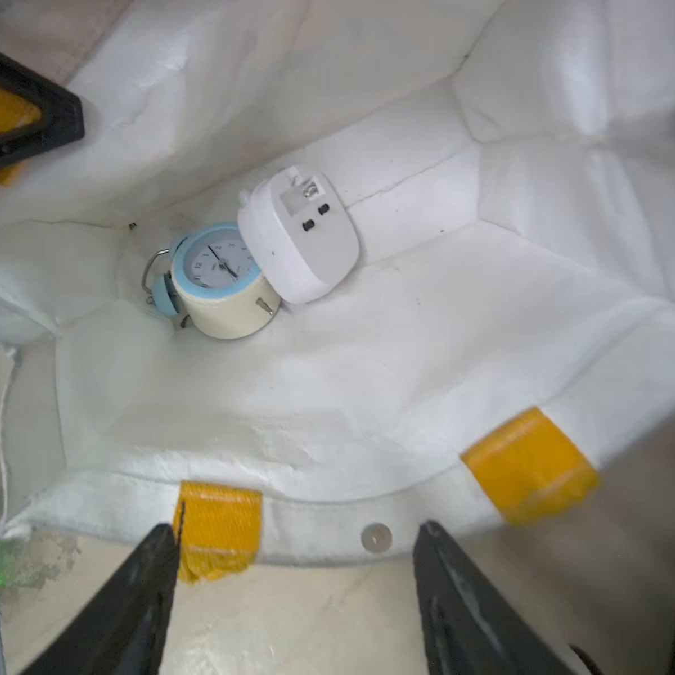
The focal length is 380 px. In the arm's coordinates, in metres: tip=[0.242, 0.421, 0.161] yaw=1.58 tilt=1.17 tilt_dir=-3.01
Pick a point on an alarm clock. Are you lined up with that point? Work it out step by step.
Alarm clock: pixel (216, 287)
Going straight down, the gripper lands at: (368, 616)
Error right in the image ≈ -0.088 m
Error up in the image ≈ 0.189 m
Image right, in the arm's axes = (cos(yaw), sin(yaw)) = (cos(1.58), sin(1.58)) = (-0.009, 1.000)
Image up, in the arm's axes = (-sin(yaw), cos(yaw)) = (-1.000, -0.009)
Move = error right × image right + error up × image up = -0.088 × (-0.009, 1.000) + 0.189 × (-1.000, -0.009) = (-0.188, -0.090) m
Target = tip + move = (0.242, 0.421) + (-0.188, -0.090) = (0.054, 0.331) m
Length of the move = √((-0.188)² + (-0.090)²) = 0.208 m
Lined up (within 0.02 m)? 0.208 ≥ 0.02, so no
